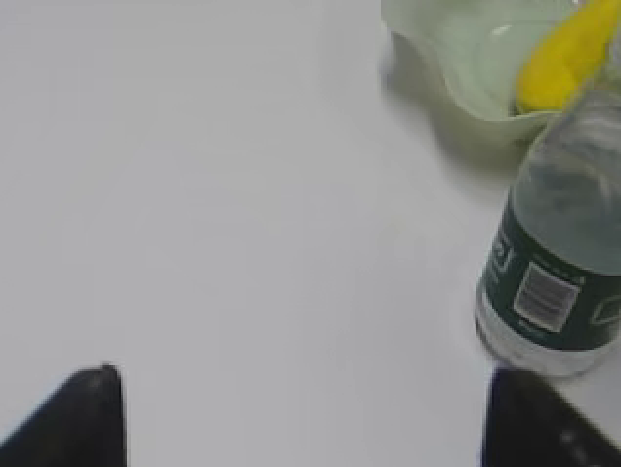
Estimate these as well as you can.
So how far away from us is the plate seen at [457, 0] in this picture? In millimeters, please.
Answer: Approximately 564 mm.
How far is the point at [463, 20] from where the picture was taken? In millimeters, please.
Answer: Approximately 566 mm.
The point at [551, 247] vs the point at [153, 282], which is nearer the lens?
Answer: The point at [551, 247].
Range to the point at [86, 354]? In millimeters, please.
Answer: Approximately 408 mm.
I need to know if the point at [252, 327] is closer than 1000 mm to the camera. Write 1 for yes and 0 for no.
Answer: 1
